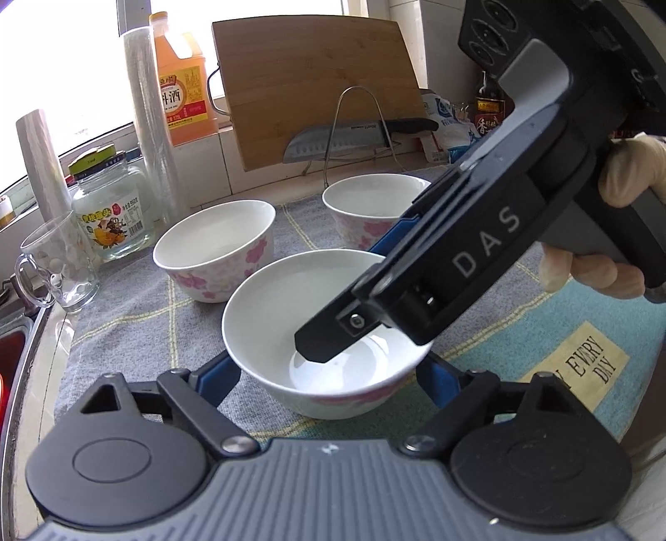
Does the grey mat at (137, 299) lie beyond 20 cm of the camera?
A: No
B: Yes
B
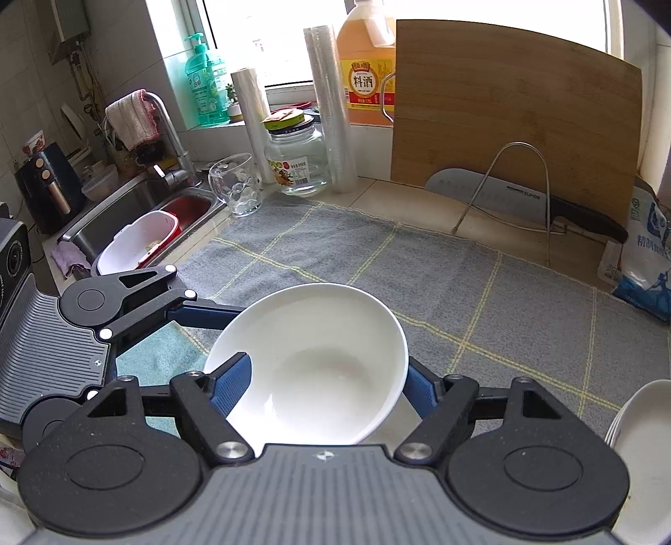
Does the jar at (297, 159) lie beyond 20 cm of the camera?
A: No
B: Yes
B
